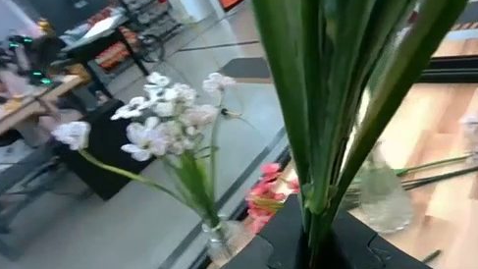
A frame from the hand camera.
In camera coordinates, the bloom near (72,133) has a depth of 26.8 centimeters.
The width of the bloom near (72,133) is 2.9 centimeters.
